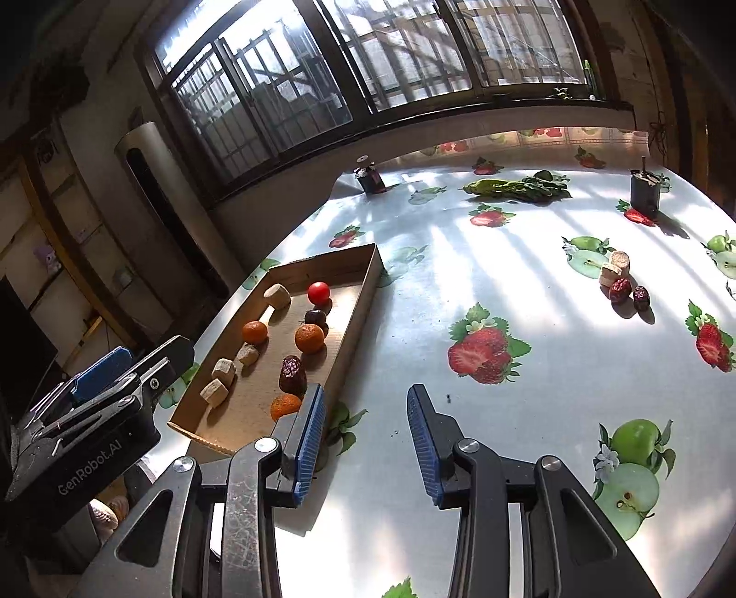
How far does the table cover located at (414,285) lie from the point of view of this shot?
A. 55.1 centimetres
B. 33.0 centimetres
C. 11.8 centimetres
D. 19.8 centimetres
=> B
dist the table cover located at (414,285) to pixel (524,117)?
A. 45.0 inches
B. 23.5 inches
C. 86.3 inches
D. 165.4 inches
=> A
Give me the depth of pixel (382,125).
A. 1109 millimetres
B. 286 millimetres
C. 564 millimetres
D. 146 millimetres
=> A
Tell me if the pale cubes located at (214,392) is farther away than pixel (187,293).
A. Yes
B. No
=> B
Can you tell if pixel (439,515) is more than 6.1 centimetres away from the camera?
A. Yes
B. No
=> A
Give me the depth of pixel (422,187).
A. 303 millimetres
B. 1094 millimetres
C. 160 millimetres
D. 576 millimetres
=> D
